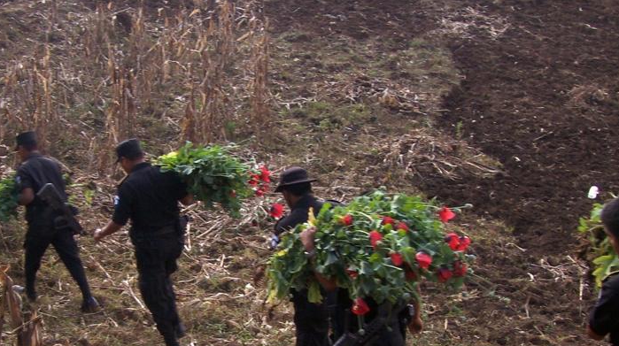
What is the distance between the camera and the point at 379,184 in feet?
39.8

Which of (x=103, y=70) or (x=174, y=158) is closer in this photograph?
(x=174, y=158)

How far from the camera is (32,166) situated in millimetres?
7923

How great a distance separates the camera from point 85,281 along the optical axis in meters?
8.11

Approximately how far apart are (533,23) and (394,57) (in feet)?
13.6

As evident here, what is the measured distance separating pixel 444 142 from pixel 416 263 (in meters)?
8.73

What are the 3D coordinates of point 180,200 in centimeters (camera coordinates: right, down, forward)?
(-105, 22, 726)

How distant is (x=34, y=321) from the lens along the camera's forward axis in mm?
3355

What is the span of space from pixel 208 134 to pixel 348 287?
23.9 feet

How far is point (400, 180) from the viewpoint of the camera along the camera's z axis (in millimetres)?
12385

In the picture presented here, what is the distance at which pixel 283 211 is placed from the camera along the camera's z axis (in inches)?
254

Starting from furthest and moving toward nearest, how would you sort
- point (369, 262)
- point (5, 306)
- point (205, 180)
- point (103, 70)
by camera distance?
point (103, 70) > point (205, 180) > point (369, 262) > point (5, 306)

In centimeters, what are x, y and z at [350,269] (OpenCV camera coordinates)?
(23, 55, 513)

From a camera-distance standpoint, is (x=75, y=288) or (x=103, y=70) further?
(x=103, y=70)

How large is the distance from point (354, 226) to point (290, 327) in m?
3.29

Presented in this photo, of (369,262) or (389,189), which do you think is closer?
(369,262)

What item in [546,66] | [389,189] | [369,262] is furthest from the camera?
[546,66]

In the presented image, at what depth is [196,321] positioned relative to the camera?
27.0 ft

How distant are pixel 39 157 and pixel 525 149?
317 inches

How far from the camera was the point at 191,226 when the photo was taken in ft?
34.8

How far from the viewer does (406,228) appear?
5306 mm

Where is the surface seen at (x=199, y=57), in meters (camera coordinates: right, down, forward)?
(-1.74, -1.83, 14.20)

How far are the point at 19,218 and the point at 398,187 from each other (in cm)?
500
